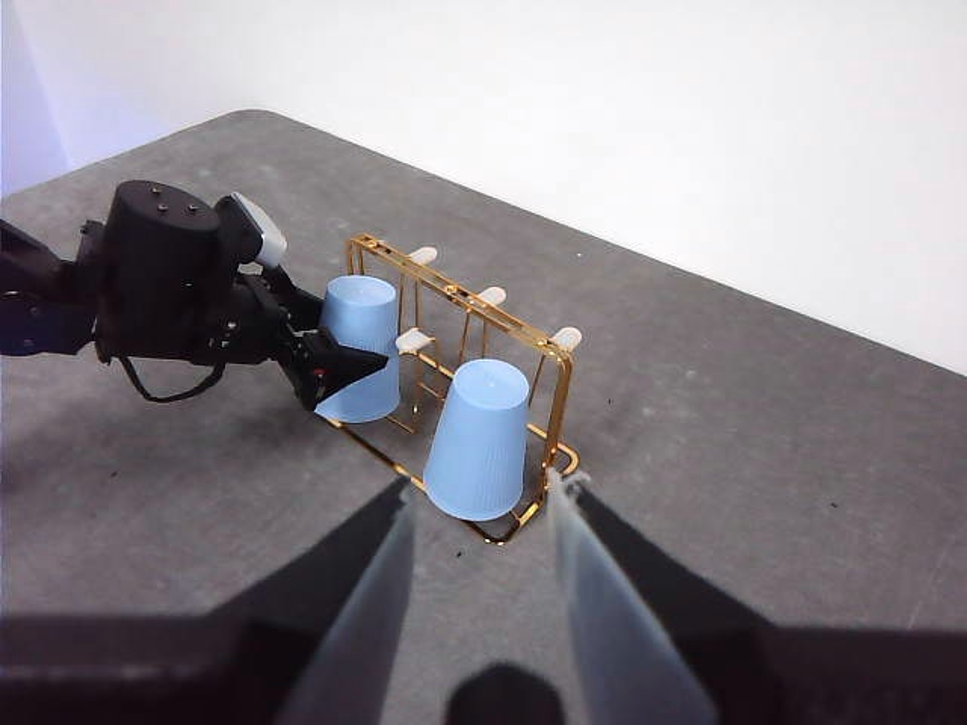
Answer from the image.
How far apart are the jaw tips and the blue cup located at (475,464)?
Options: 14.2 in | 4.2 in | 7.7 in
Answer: 14.2 in
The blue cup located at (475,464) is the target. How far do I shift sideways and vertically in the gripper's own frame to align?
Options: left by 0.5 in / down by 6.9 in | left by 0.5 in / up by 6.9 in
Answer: left by 0.5 in / down by 6.9 in
